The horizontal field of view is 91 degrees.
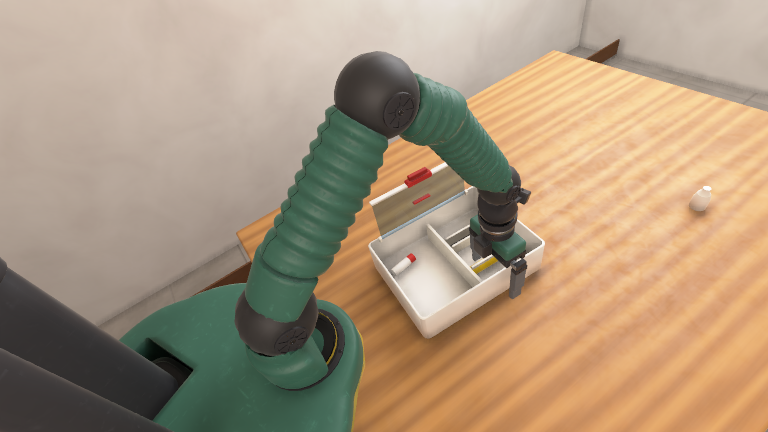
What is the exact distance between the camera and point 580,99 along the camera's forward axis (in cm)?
136.8

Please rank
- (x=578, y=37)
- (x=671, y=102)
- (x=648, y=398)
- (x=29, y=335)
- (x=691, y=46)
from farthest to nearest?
(x=578, y=37), (x=691, y=46), (x=671, y=102), (x=648, y=398), (x=29, y=335)

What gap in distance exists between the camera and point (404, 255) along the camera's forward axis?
1.026m

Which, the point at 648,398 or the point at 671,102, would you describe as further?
the point at 671,102

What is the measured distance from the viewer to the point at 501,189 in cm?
59.7

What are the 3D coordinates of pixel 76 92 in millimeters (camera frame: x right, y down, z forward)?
(-1192, -479, 1480)

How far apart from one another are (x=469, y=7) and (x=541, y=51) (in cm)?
90.1

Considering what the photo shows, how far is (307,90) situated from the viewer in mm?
2009

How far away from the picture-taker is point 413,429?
74.3 cm

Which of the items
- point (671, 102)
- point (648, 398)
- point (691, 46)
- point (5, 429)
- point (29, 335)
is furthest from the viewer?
point (691, 46)

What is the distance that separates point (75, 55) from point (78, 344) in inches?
56.82

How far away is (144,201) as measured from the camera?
6.045 ft

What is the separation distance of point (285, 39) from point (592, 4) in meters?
2.401

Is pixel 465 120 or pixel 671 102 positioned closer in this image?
pixel 465 120

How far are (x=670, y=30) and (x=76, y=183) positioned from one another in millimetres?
3514

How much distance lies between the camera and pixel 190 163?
1.869 metres

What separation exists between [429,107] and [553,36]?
3024 millimetres

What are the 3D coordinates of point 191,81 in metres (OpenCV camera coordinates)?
(-0.848, -0.593, 1.683)

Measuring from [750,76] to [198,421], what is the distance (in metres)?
3.251

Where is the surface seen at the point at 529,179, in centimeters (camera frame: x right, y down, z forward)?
(43.6, -10.9, 114.4)

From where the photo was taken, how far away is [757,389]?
68.2cm

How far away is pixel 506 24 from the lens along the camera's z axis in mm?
2554

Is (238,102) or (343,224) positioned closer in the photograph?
(343,224)
